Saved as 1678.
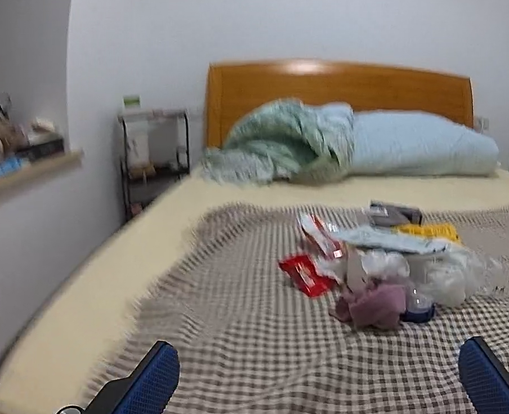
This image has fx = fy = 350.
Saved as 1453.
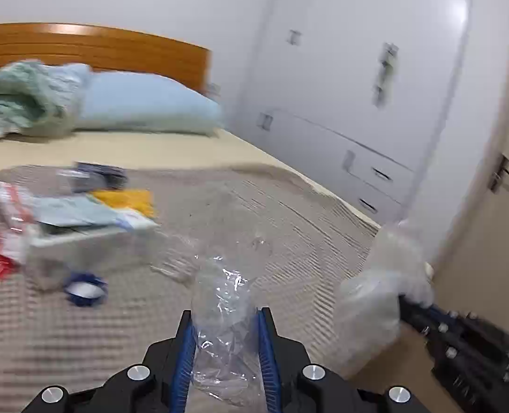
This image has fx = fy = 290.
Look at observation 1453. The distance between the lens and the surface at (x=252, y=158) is 1.35 m.
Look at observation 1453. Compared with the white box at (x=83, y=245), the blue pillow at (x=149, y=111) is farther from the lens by 0.95 m.
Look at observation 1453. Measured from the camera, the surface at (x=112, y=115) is 1.15 m away.
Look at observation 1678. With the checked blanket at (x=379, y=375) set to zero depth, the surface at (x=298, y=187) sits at 0.93 m.
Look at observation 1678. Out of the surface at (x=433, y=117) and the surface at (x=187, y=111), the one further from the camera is the surface at (x=187, y=111).
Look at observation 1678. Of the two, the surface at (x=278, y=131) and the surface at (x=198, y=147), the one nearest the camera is the surface at (x=278, y=131).
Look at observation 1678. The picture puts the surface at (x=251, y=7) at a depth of 1.93 m.
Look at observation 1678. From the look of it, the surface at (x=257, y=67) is 1.97 m from the camera.
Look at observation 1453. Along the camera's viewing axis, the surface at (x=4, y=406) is 0.14 m out.
